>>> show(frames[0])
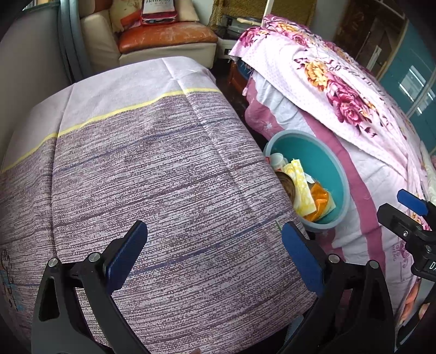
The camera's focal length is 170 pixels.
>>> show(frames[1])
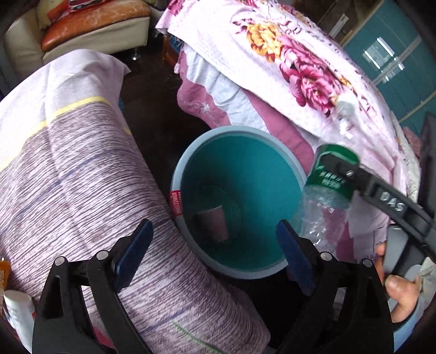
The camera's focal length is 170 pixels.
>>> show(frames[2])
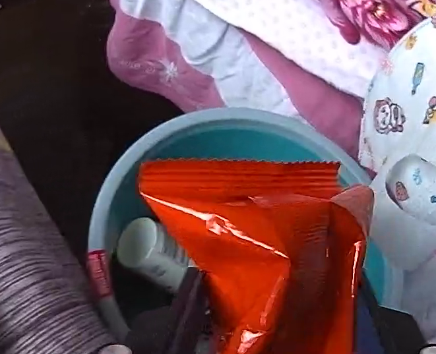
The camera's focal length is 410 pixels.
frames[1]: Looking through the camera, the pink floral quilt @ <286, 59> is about 24 centimetres away.
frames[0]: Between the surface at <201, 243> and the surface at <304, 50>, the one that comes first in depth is the surface at <201, 243>.
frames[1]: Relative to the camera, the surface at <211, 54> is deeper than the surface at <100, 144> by 19 centimetres.
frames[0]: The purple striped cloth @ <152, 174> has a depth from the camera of 20 centimetres.
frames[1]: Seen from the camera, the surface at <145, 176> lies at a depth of 18 centimetres.
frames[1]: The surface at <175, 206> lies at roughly 19 centimetres from the camera.
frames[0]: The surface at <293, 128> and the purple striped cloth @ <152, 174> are 51 centimetres apart.
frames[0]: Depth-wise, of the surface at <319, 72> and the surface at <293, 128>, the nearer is the surface at <319, 72>.
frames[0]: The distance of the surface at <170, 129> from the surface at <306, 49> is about 64 centimetres.
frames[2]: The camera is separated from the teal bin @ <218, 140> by 34 centimetres.
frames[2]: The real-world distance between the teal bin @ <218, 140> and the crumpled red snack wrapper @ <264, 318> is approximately 26 centimetres.
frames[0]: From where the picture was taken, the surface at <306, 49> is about 43 centimetres away.
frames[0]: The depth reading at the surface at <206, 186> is 20 centimetres.
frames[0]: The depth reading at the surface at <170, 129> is 23 centimetres.
